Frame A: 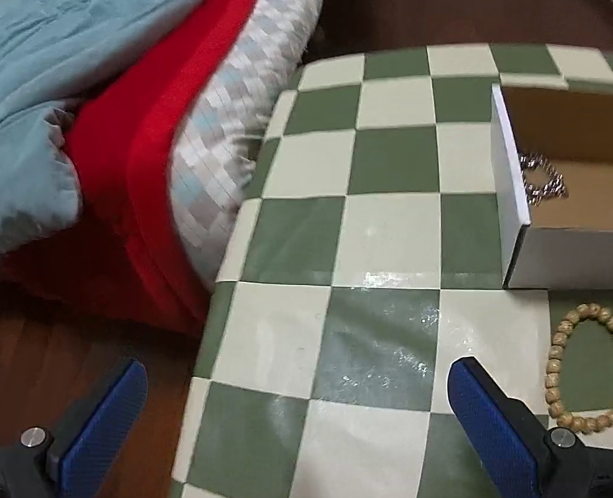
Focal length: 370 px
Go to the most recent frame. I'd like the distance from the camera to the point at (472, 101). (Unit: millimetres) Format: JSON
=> {"result_mm": 305}
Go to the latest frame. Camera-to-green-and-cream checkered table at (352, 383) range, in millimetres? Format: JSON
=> {"result_mm": 215}
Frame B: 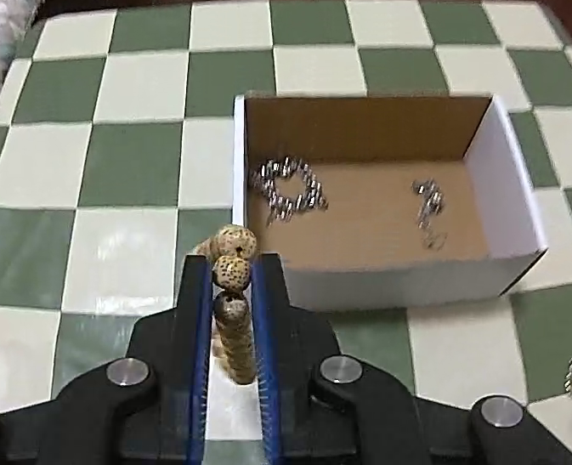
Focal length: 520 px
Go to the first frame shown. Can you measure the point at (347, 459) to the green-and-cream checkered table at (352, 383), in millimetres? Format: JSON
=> {"result_mm": 48}
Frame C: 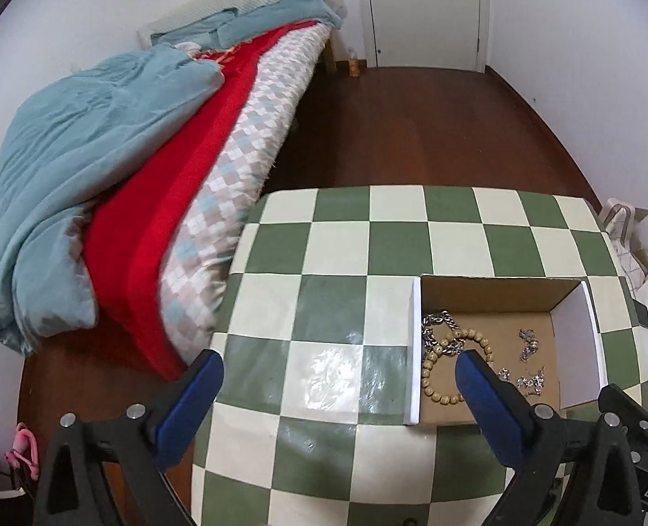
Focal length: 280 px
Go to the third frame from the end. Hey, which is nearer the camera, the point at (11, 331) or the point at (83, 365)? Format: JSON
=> {"result": "point at (83, 365)"}
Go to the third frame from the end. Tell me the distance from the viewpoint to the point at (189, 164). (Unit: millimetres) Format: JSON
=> {"result_mm": 359}
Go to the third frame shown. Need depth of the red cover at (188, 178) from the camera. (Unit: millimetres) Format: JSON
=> {"result_mm": 418}
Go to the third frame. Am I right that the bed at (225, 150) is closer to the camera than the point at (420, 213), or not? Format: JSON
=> {"result": false}
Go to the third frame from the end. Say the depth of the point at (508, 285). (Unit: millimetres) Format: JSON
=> {"result_mm": 209}
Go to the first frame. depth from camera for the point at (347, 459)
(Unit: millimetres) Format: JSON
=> {"result_mm": 191}
